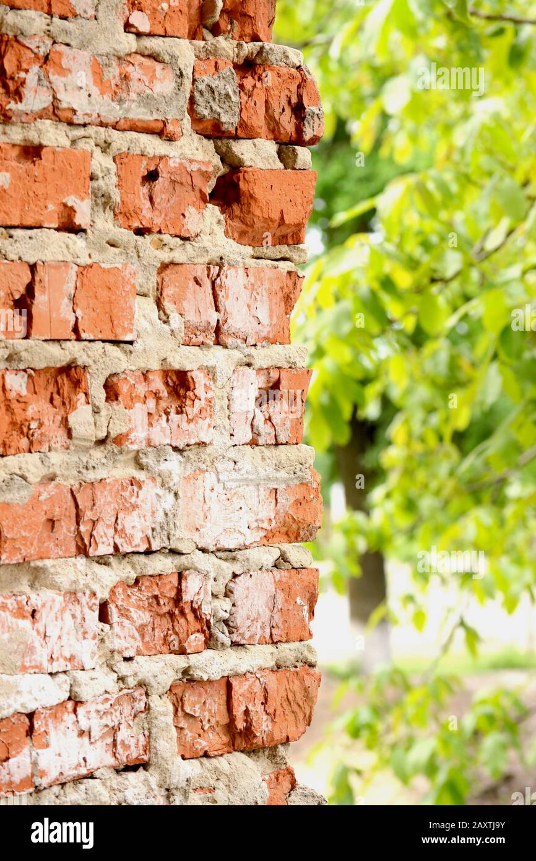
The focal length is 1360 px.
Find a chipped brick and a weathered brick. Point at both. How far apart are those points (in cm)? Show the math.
Chipped brick: at (159, 615), depth ≈ 116.0 cm
Weathered brick: at (242, 710), depth ≈ 119.3 cm
Difference across the image ≈ 11.3 cm
Depth difference = 119.3 − 116.0 = 3.3 cm
Distance = √(difference across the image² + depth difference²) = √(11.3² + 3.3²) = 11.8 cm
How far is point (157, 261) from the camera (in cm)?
117.1
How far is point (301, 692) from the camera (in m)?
1.23
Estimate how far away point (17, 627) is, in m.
1.10
